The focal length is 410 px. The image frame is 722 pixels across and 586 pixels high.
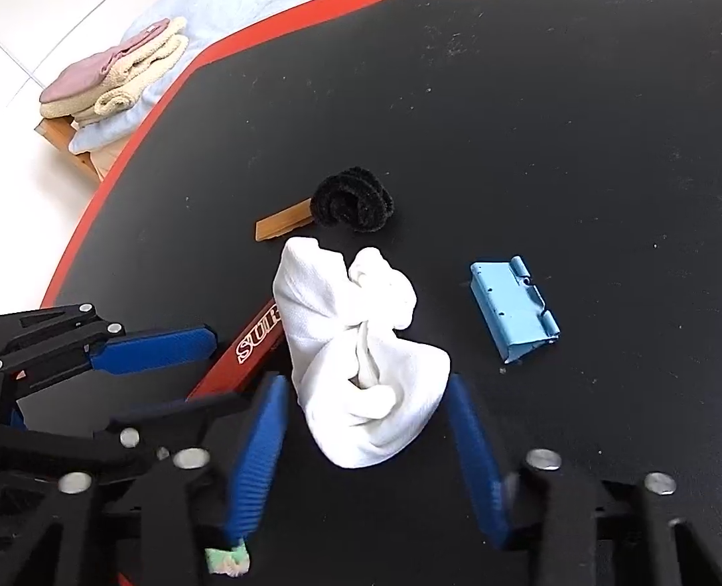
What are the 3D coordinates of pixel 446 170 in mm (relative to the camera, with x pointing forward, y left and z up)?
(171, -37, 54)

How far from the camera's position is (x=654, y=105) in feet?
0.448

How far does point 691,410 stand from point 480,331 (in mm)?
77

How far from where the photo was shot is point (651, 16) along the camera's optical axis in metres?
0.159

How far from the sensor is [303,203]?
19.4cm

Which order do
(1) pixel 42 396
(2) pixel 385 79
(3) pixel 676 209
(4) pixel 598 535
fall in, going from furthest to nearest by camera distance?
(1) pixel 42 396 → (2) pixel 385 79 → (3) pixel 676 209 → (4) pixel 598 535

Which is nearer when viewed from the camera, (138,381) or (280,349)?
(280,349)

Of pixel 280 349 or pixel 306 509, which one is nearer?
pixel 306 509

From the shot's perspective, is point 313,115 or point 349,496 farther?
point 313,115

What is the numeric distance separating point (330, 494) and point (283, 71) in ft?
0.986

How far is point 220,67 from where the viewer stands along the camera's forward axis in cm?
37.2

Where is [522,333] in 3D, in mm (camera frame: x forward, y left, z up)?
(115, -48, -12)

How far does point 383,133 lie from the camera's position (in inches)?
7.86

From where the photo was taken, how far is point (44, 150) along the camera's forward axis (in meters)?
1.064

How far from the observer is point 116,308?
0.242m

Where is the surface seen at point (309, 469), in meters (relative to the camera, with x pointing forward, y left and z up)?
(0.136, 0.018, -0.063)

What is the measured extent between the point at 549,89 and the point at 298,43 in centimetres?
24.0

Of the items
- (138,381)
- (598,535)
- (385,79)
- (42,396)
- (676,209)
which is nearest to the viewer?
(598,535)

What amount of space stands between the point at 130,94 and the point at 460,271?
30.30 inches

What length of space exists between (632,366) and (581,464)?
34 millimetres

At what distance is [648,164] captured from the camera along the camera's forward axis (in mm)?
128

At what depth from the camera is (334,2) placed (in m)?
0.333

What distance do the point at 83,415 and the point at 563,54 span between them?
0.359 metres
